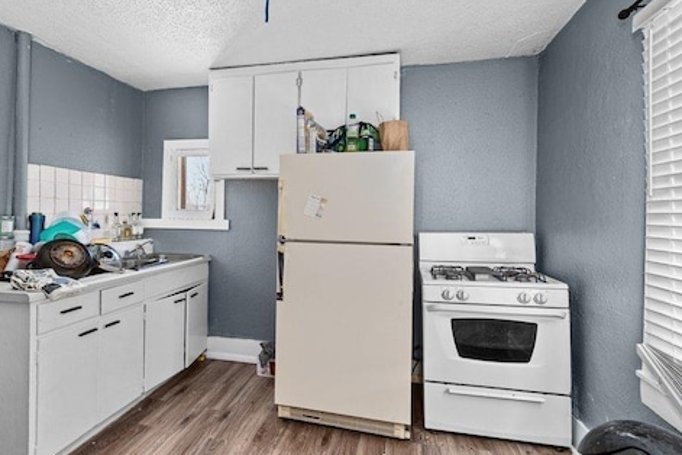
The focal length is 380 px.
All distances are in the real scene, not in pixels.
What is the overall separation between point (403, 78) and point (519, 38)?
785 millimetres

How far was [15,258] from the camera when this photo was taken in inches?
73.1

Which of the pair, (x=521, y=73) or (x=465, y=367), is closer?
(x=465, y=367)

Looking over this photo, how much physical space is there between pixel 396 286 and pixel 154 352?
1632 mm

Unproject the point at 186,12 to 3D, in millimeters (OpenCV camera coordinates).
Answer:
(-861, -1192, 1954)

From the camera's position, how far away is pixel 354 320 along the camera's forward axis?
2200 mm

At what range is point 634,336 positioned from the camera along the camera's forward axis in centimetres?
172

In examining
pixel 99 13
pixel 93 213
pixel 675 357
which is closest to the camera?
pixel 675 357

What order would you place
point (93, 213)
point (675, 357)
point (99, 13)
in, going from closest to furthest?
point (675, 357), point (99, 13), point (93, 213)

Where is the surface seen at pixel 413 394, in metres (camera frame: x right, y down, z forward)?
(0.49, 1.17, 2.79)

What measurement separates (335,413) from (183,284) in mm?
1410

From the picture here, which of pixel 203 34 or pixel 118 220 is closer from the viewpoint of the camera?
pixel 203 34

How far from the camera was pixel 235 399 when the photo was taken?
2.55m

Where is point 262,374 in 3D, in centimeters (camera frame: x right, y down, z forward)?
(-62, 112, 292)

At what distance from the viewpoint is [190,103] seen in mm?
3151

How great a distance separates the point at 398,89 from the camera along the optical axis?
2.61 m

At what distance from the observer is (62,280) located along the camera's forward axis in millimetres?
1729

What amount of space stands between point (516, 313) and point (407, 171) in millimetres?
948

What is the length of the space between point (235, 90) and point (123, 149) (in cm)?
114

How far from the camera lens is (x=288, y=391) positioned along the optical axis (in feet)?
7.50

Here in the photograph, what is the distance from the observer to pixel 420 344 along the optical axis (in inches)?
114

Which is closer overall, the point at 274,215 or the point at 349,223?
the point at 349,223

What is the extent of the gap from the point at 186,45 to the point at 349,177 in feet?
4.66
